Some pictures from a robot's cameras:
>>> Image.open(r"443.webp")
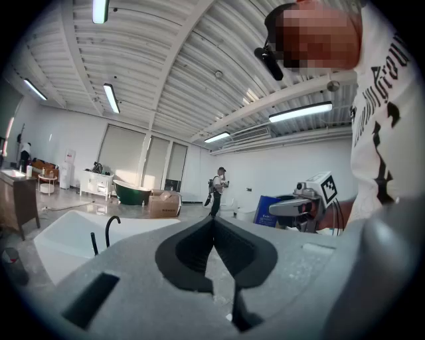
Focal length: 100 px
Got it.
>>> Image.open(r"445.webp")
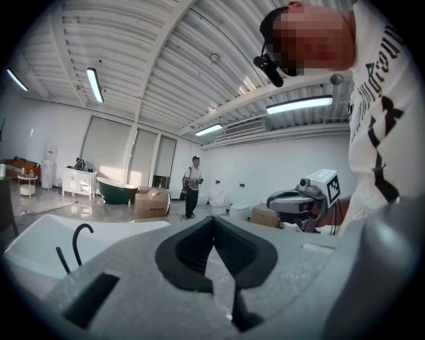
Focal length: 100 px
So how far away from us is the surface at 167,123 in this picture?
The z-distance from the camera to the surface at 167,123 is 3.40 metres.
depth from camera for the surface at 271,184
The distance from the camera to the surface at 271,184 is 2.80 metres.
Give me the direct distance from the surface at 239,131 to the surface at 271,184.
The straight-line distance between the surface at 239,131 and the surface at 271,184 is 1.94 metres.
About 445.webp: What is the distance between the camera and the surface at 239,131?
Measured from the camera, the surface at 239,131 is 3.00 metres away.
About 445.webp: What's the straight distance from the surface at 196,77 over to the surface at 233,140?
The straight-line distance between the surface at 196,77 and the surface at 233,140 is 2.36 metres.
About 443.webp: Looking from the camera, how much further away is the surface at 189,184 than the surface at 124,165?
Along the optical axis, the surface at 189,184 is offset behind the surface at 124,165 by 1.52 metres.
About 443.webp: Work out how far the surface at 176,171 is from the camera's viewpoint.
The camera sees the surface at 176,171 at a depth of 4.35 metres.
